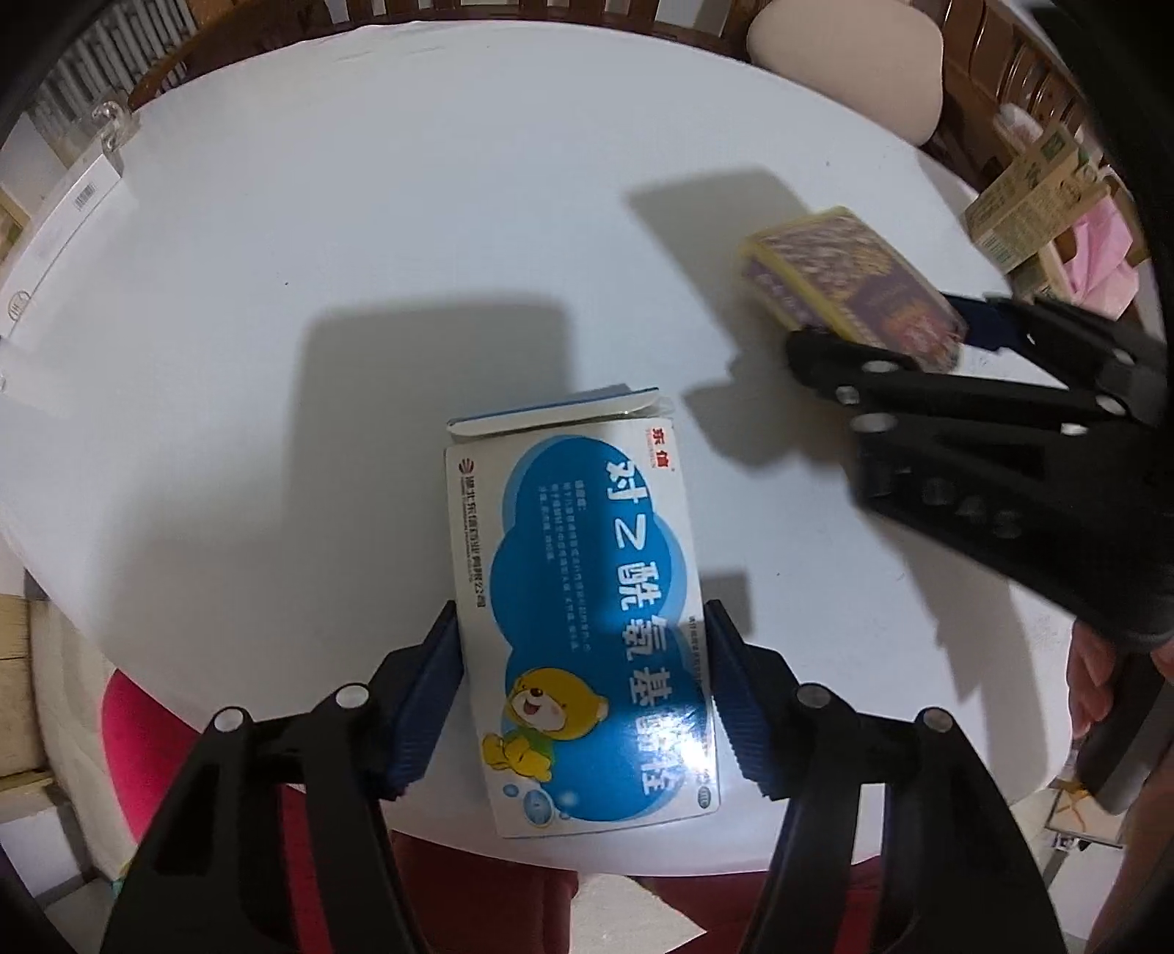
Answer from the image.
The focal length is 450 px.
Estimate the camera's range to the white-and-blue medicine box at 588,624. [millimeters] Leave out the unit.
102

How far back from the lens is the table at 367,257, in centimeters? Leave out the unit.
14

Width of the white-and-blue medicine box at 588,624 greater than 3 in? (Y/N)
N

